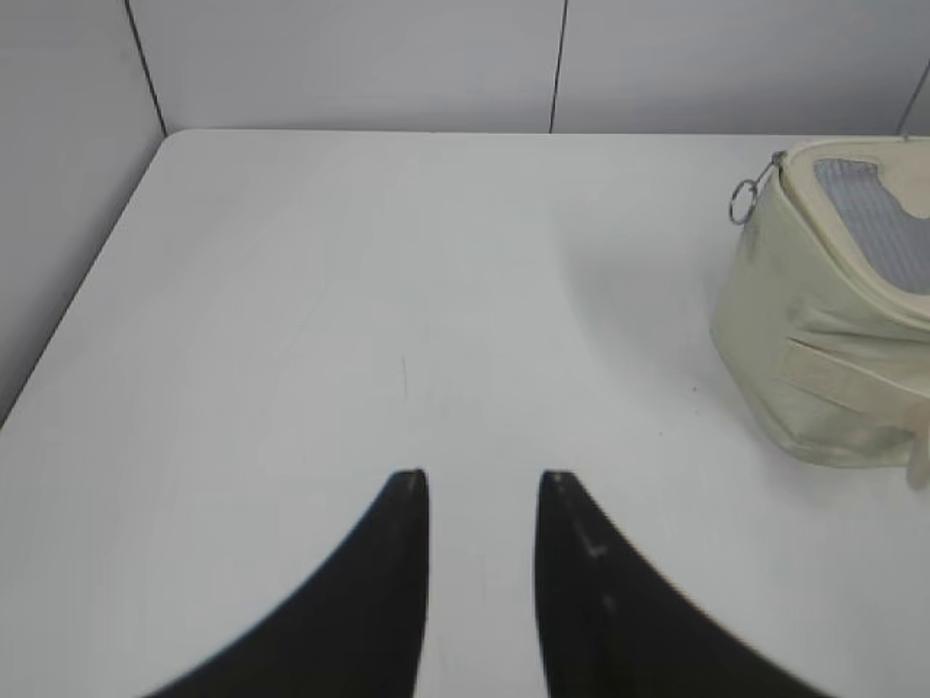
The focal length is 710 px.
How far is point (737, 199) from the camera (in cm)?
63.8
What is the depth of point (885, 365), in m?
0.369
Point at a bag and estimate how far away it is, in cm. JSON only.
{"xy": [829, 306], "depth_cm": 36.9}
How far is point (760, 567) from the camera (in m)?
0.384
